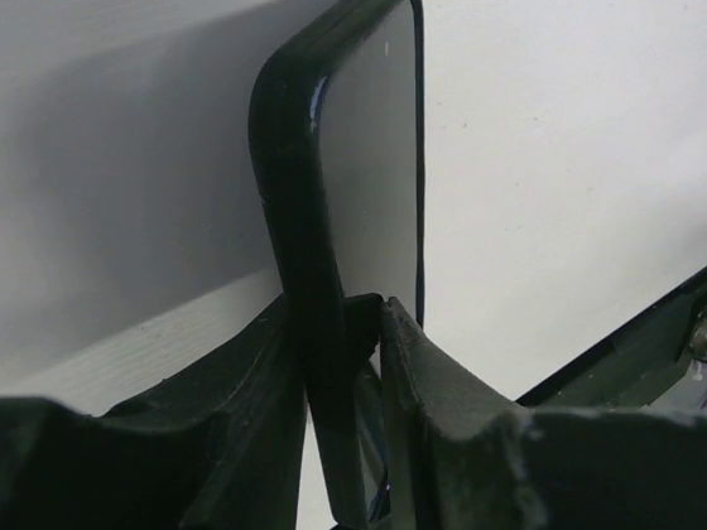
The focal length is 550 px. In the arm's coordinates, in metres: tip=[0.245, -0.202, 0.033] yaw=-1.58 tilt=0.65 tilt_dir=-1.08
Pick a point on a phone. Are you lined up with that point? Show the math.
Phone: pixel (336, 105)
Where the gripper would land, going straight down: (298, 256)
Error right in the image ~ -0.013 m (measured parallel to the ground, though from here the point appears right of the landing spot)
Error up in the image ~ 0.065 m
Image right, in the arm's axes = (cos(yaw), sin(yaw)) = (cos(-1.58), sin(-1.58)) = (-0.009, -1.000)
Image up, in the arm's axes = (-sin(yaw), cos(yaw)) = (1.000, -0.009)
Move = error right * image right + error up * image up = -0.013 * (-0.009, -1.000) + 0.065 * (1.000, -0.009) = (0.065, 0.012) m
Goal = tip + move = (0.245, -0.202) + (0.065, 0.012) = (0.310, -0.190) m
Length of the move = sqrt(0.065**2 + 0.012**2) = 0.066 m
Lined up (within 0.02 m)? 0.066 >= 0.02, so no
